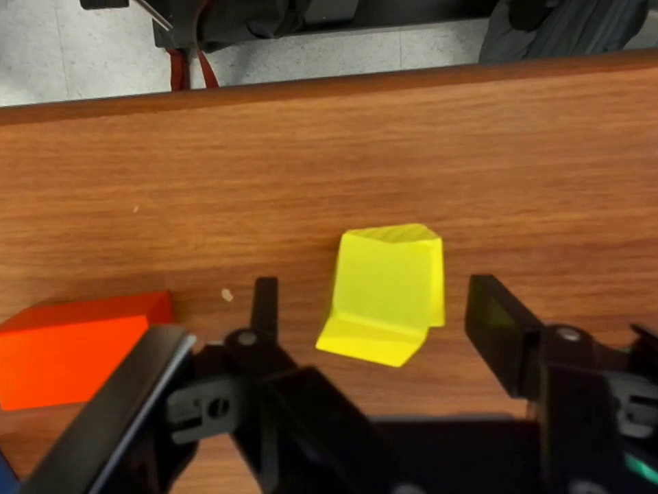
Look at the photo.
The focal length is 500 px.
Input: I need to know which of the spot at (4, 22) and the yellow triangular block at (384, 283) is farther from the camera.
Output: the spot at (4, 22)
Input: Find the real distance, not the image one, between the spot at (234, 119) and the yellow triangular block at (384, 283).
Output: roughly 0.083 m
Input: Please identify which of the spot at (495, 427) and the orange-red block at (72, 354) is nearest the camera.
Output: the spot at (495, 427)
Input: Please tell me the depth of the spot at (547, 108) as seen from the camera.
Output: roughly 0.188 m
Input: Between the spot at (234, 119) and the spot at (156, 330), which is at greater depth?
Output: the spot at (234, 119)
